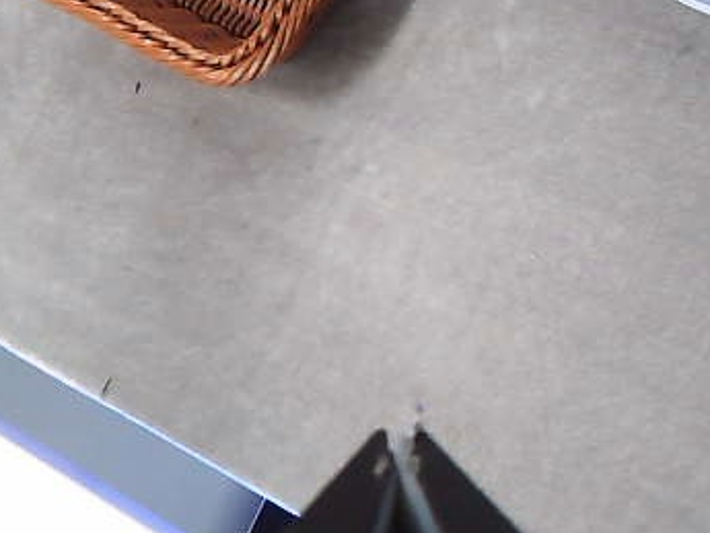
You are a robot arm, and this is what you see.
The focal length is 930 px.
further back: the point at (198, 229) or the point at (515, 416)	point at (198, 229)
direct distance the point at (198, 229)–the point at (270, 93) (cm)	7.7
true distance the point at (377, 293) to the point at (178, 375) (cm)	10.9
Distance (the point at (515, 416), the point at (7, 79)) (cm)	34.6
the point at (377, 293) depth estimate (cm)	42.3
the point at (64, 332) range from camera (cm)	48.5
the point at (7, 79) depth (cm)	53.6
